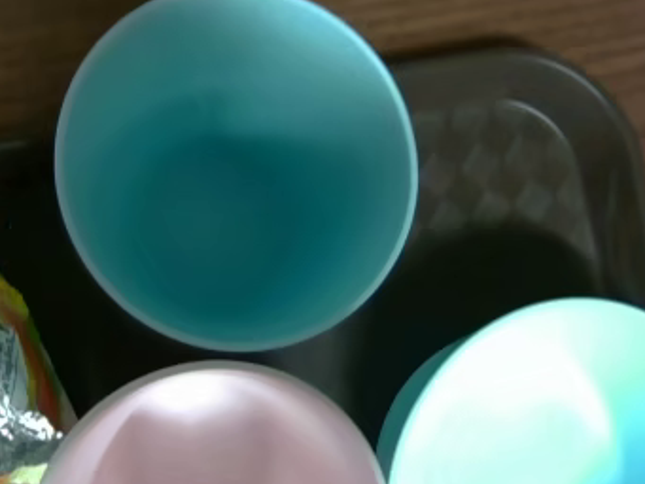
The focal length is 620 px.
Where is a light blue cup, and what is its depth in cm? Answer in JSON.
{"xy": [239, 155], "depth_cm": 20.0}
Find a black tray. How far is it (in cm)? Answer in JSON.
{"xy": [532, 225], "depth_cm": 22.8}
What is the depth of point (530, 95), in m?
0.225
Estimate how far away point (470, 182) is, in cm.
22.4
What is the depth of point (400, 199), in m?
0.134
